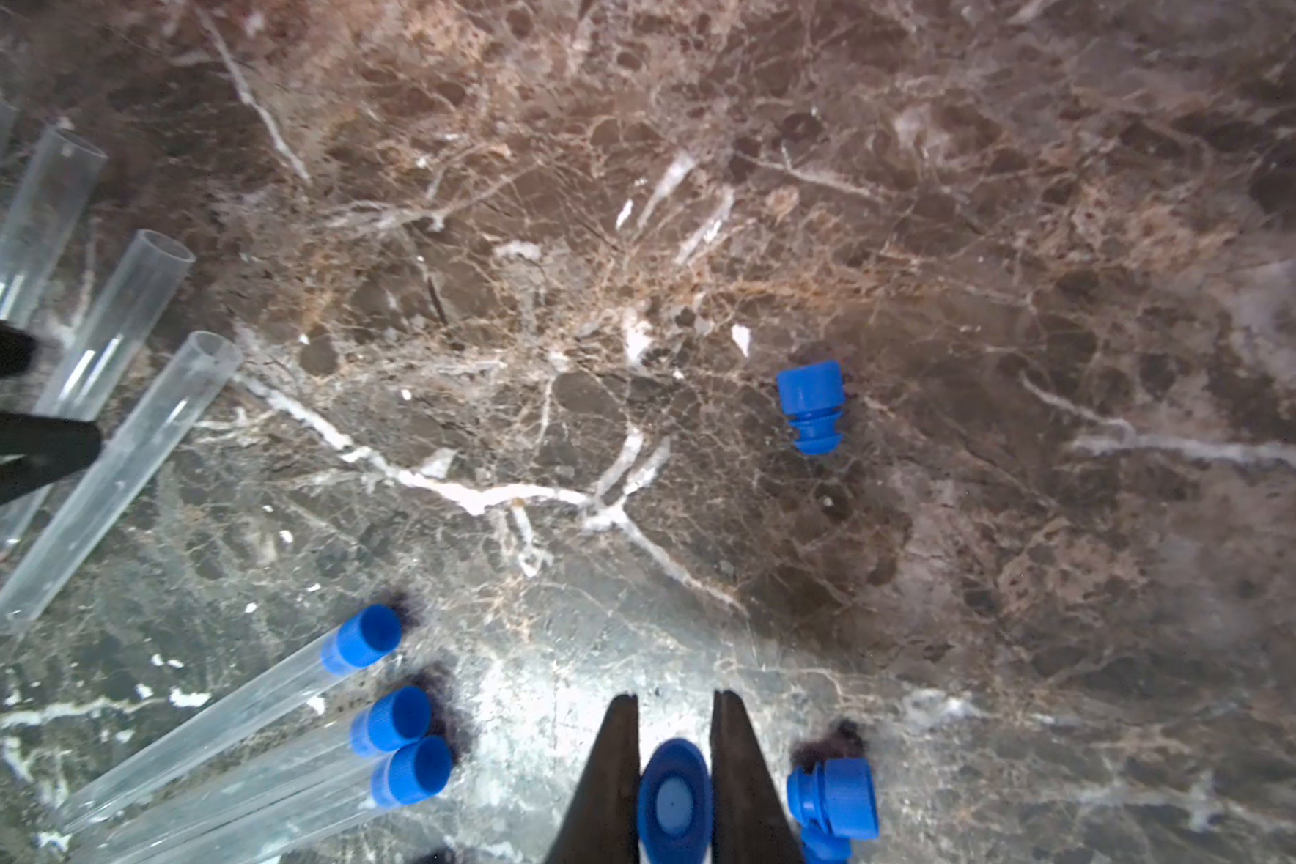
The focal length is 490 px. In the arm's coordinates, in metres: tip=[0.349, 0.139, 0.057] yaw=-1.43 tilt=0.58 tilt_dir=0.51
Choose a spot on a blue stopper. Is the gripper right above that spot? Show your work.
Blue stopper: pixel (675, 799)
Spot straight below the gripper: (669, 717)
Error right in the image ≈ 0.005 m
Error up in the image ≈ -0.003 m
Image right, in the arm's axes = (cos(yaw), sin(yaw)) = (cos(-1.43), sin(-1.43)) = (0.140, -0.990)
Image up, in the arm's axes = (-sin(yaw), cos(yaw)) = (0.990, 0.140)
Move = error right · image right + error up · image up = 0.005 · (0.140, -0.990) + (-0.003) · (0.990, 0.140) = (-0.002, -0.005) m
New position = tip + move = (0.349, 0.139) + (-0.002, -0.005) = (0.347, 0.134) m
Length of the move = √((-0.002)² + (-0.005)²) = 0.005 m
Lined up (within 0.02 m)? 0.005 < 0.02, so yes
